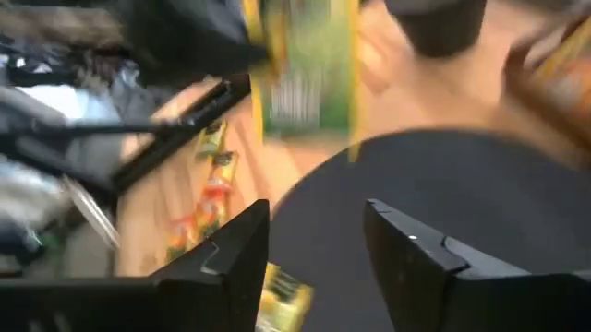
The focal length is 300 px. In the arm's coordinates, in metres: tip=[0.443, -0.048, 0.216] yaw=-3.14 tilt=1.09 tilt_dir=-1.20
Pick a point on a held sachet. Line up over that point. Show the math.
Held sachet: at (300, 75)
Going straight down, the gripper lands at: (449, 308)
Error right in the image: about -0.001 m
Error up in the image: about 0.066 m
Image right, in the arm's axes = (cos(yaw), sin(yaw)) = (cos(-3.14), sin(-3.14)) = (-1.000, -0.002)
Image up, in the arm's axes = (-sin(yaw), cos(yaw)) = (0.002, -1.000)
Move = error right * image right + error up * image up = -0.001 * (-1.000, -0.002) + 0.066 * (0.002, -1.000) = (0.001, -0.066) m
New position = tip + move = (0.443, -0.048) + (0.001, -0.066) = (0.444, -0.114) m
Distance to move = sqrt(0.001^2 + (-0.066)^2) = 0.066 m
Lined up already (within 0.02 m)? 0.066 >= 0.02, so no
